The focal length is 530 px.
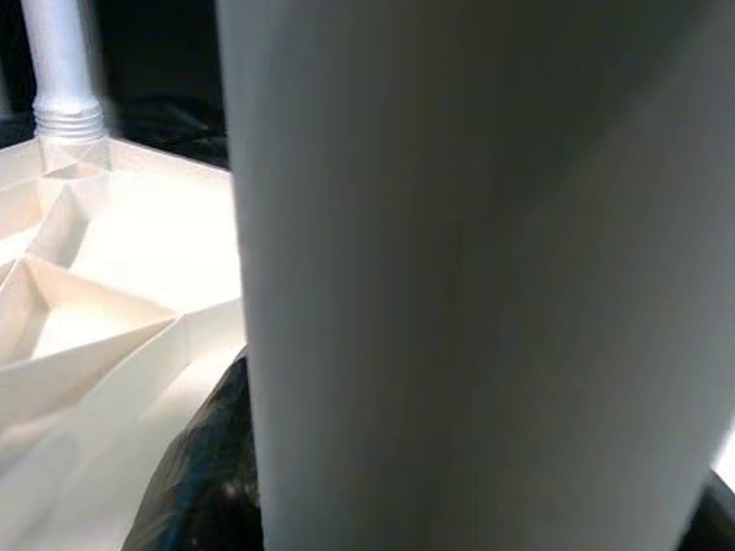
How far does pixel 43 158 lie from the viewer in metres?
0.372

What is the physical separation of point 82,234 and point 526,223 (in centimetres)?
37.8

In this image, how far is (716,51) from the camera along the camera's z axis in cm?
4.3

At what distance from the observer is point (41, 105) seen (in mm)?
365

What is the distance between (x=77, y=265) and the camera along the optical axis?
33.4 cm

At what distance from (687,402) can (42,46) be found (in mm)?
424

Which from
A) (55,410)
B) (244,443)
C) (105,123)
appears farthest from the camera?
(105,123)

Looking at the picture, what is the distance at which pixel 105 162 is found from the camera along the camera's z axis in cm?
41.9

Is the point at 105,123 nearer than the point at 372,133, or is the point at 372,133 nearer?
the point at 372,133

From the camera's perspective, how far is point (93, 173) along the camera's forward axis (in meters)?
0.395

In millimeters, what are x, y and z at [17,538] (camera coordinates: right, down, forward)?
(-124, 93, 181)

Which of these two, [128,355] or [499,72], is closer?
[499,72]

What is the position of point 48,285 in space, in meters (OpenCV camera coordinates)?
(-0.176, 0.005, 0.284)

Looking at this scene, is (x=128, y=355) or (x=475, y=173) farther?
(x=128, y=355)

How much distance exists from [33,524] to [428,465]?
19.5 centimetres

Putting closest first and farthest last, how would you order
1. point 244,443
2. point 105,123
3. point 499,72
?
1. point 499,72
2. point 244,443
3. point 105,123

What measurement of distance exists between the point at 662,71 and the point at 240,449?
0.193ft

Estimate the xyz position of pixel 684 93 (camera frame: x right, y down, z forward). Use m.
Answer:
(0.027, -0.015, 0.044)

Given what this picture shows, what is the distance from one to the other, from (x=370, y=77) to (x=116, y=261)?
0.340m

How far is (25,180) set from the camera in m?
0.367

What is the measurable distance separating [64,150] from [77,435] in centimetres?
25.2

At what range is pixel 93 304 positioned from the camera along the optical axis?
27.9 cm

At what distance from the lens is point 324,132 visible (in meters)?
0.047
